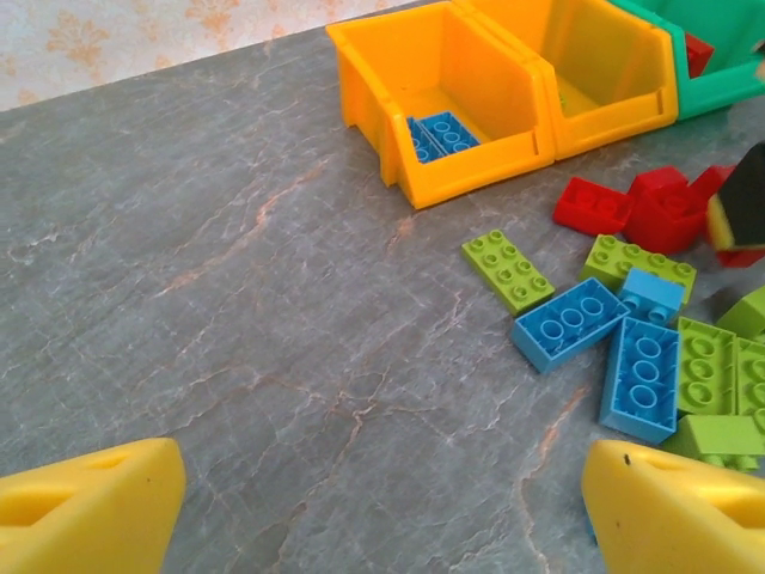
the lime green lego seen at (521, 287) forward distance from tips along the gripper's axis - 0.21 m
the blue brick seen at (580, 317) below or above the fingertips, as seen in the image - above
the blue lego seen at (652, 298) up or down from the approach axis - down
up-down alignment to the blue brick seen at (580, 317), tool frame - down: 0.07 m
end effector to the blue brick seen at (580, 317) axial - 0.18 m
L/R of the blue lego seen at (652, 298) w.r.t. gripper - right
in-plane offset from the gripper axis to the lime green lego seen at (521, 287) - right: 0.09 m / down: 0.06 m
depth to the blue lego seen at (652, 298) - 0.28 m
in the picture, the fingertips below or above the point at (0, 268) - below
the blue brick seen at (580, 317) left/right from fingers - right: 0.12 m
